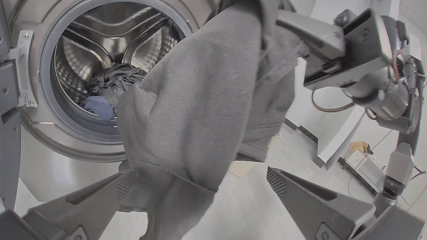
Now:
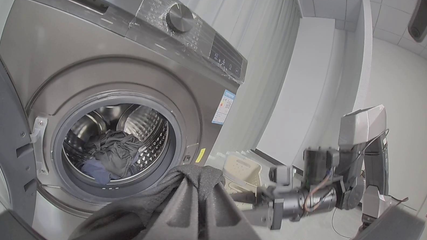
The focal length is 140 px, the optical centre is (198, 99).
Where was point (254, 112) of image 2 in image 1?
hidden
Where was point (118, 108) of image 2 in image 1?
[124, 41]
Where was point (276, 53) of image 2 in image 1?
[297, 4]
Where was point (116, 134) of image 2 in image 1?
[121, 66]
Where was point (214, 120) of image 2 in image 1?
hidden
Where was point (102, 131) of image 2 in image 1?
[106, 67]
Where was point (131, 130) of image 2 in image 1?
[138, 63]
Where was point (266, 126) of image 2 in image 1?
hidden
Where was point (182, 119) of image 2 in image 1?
hidden
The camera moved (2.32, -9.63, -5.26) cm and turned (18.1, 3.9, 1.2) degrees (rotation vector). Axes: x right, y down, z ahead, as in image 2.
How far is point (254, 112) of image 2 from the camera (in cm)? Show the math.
Match in image 1: hidden, so can't triangulate
Depth ≈ 190.8 cm
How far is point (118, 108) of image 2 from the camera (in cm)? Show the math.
Match in image 1: (124, 41)
Lens distortion: too large to triangulate
Depth ≈ 51.2 cm
